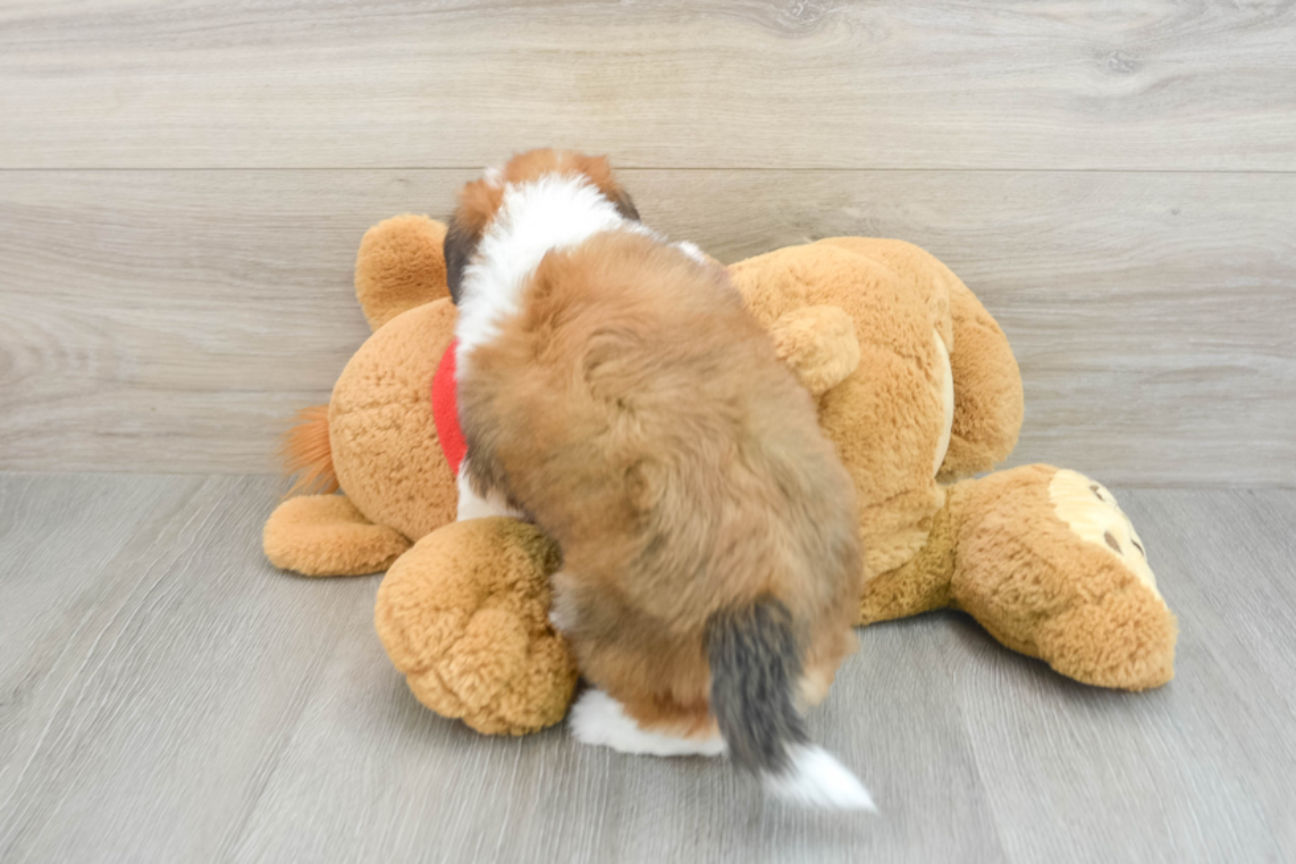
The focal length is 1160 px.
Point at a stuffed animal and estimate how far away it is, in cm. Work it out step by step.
Location: (873, 408)
Edges: (291, 467), (1118, 507)
Apparent span = √((1118 - 291)² + (507 - 467)²) = 828 px
True span ≈ 37.0 cm
Distance from the camera = focal length · true span / apparent span = 1160 · 37.0 / 828 = 51.8 cm
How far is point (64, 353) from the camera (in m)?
0.677
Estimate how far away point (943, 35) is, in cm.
57.3
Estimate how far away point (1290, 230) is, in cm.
60.7
